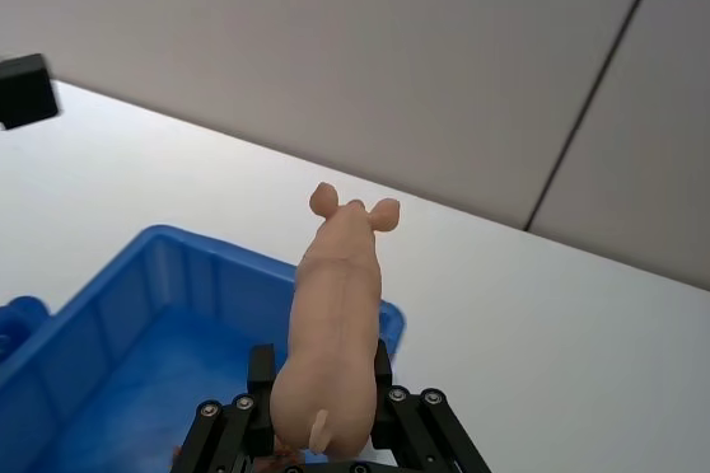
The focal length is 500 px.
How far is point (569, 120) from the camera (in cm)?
42.0
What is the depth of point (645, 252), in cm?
45.6
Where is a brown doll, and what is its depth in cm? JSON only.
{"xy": [323, 393], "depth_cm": 13.9}
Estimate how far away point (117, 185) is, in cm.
48.5
